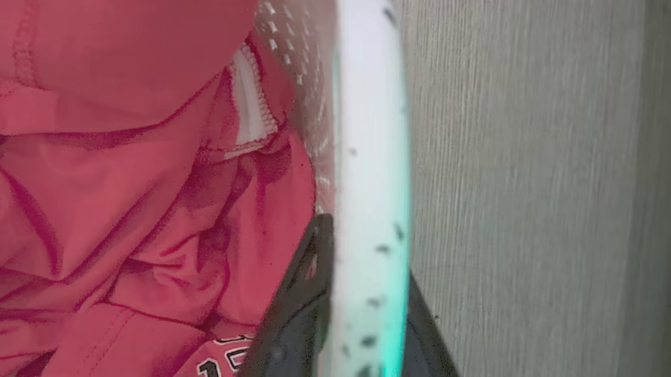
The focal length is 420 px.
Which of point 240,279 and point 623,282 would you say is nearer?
point 240,279

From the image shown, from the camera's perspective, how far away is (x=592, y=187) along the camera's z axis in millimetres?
219

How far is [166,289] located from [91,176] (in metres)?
0.056

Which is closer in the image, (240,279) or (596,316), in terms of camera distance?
(240,279)

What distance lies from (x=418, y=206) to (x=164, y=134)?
137mm

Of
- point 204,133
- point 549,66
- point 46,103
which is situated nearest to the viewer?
point 46,103

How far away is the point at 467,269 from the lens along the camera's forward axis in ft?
0.739

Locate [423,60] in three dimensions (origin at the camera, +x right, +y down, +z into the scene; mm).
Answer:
(47, -69, 217)

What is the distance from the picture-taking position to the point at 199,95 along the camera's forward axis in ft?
0.513

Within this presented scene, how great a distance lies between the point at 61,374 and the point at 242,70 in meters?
0.137

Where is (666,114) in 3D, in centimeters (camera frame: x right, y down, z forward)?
(17.7, -4.0, 21.5)

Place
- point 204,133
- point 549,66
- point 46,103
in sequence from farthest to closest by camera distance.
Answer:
1. point 549,66
2. point 204,133
3. point 46,103

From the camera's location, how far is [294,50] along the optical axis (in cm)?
16.7

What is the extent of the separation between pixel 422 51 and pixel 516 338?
0.162 metres

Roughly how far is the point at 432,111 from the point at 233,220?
11.6cm

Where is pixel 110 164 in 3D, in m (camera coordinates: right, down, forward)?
(-0.083, -0.009, 0.155)

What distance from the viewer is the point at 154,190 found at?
163mm

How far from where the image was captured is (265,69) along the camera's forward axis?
0.173 meters

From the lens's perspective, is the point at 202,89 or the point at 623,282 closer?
the point at 202,89

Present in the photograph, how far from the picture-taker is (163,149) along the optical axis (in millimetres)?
155

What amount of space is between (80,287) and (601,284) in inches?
9.87

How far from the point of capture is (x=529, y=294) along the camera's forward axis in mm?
225

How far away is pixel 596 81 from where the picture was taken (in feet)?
0.702
